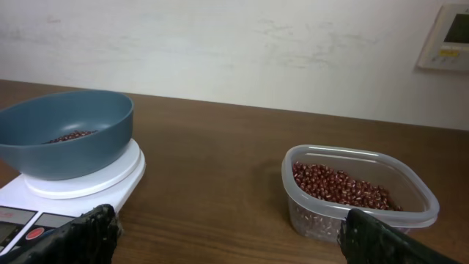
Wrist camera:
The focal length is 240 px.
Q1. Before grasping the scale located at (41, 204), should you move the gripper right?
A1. No.

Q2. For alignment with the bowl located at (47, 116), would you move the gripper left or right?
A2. Left.

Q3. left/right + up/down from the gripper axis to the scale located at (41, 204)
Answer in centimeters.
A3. Left by 23 cm, down by 12 cm.

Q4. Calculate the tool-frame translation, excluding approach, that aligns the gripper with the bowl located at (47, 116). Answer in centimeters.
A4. Left by 28 cm, down by 6 cm.

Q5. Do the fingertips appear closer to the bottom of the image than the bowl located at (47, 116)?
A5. Yes.

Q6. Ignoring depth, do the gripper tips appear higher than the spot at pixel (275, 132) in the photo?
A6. No.

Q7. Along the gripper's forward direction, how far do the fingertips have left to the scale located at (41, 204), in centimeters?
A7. 14 cm.

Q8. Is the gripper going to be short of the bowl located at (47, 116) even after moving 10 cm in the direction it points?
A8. Yes.

